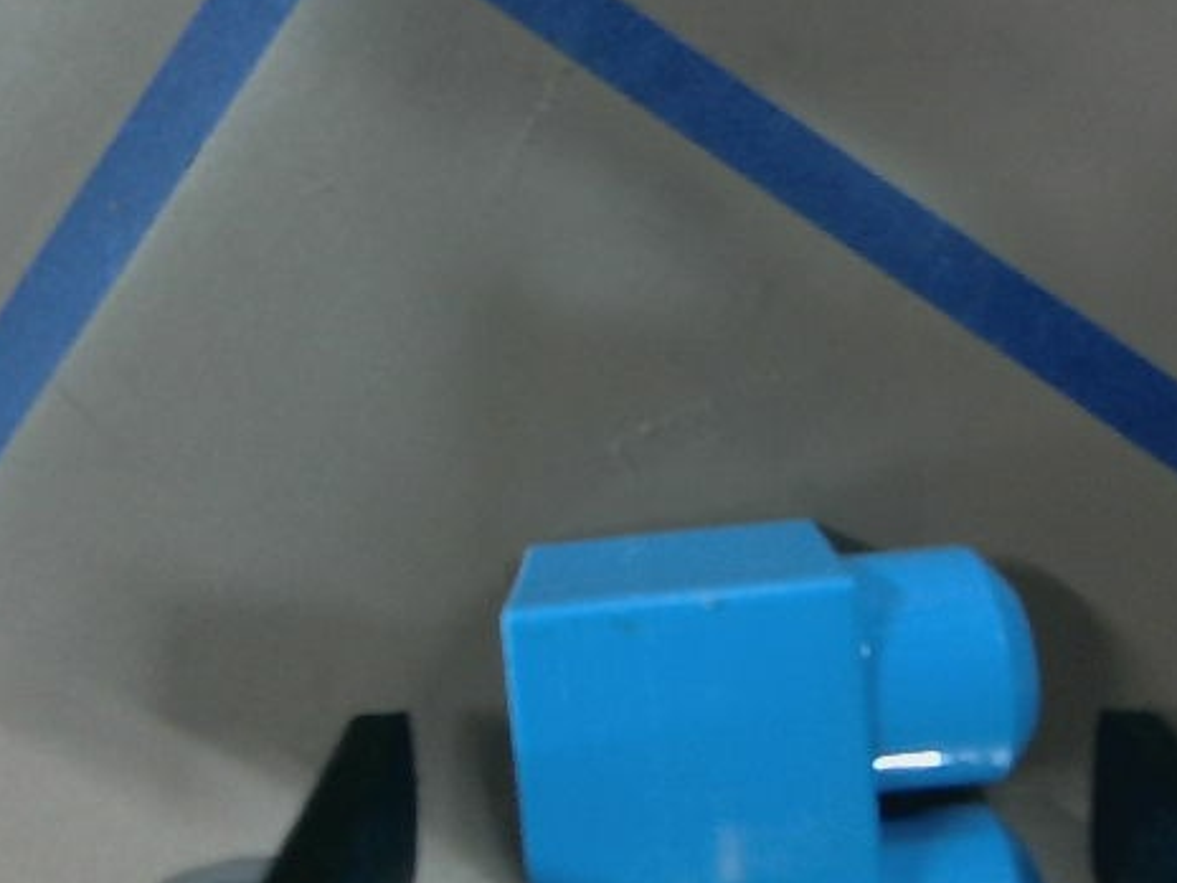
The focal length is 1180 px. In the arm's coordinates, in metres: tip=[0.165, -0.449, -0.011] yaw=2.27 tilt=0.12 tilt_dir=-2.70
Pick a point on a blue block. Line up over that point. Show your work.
Blue block: at (724, 688)
Spot straight below the gripper: (762, 741)
Offset right in the image ~ -0.008 m
Offset up in the image ~ 0.020 m
Image right, in the arm's axes = (cos(yaw), sin(yaw)) = (cos(2.27), sin(2.27)) = (-0.644, 0.765)
Image up, in the arm's axes = (-sin(yaw), cos(yaw)) = (-0.765, -0.644)
Move = offset right * image right + offset up * image up = -0.008 * (-0.644, 0.765) + 0.020 * (-0.765, -0.644) = (-0.010, -0.019) m
Target = tip + move = (0.165, -0.449) + (-0.010, -0.019) = (0.155, -0.468) m
Length of the move = sqrt((-0.010)**2 + (-0.019)**2) = 0.021 m
Lined up already (within 0.02 m)? 0.021 >= 0.02, so no
